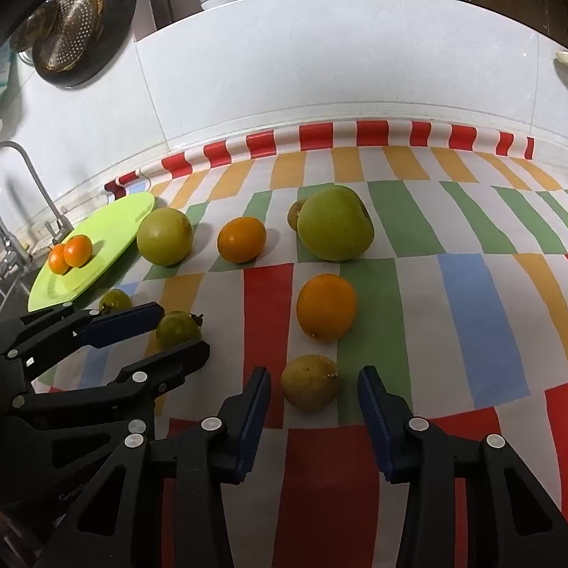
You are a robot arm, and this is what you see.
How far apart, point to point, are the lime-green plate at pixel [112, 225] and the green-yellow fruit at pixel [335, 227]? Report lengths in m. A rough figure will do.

0.31m

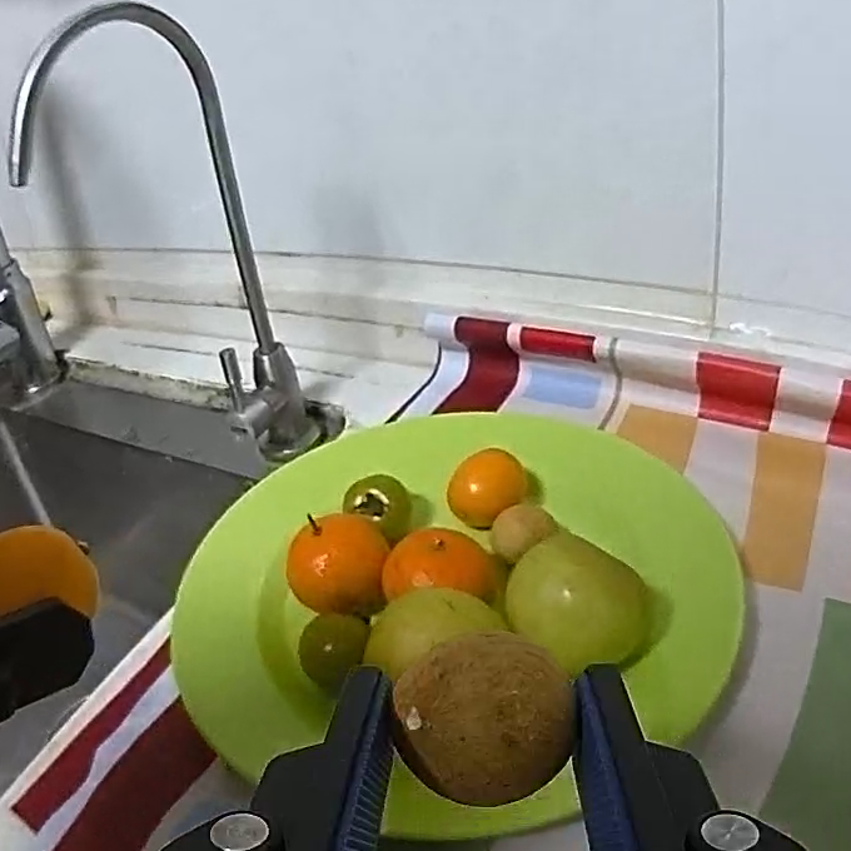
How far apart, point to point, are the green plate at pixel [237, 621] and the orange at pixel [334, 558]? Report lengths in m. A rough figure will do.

0.05m

